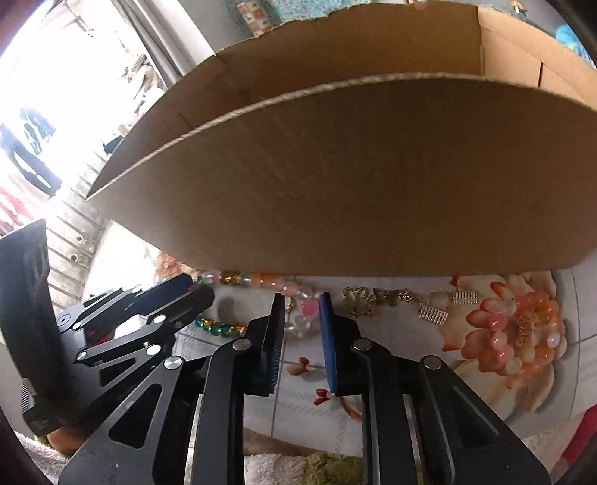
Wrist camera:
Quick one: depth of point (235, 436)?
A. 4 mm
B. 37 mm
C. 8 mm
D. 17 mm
B
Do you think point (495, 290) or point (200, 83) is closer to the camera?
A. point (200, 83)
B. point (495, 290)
B
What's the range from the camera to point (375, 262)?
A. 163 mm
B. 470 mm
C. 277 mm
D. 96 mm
D
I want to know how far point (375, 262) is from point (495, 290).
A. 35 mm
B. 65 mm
B
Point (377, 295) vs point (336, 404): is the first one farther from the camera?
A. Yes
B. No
A
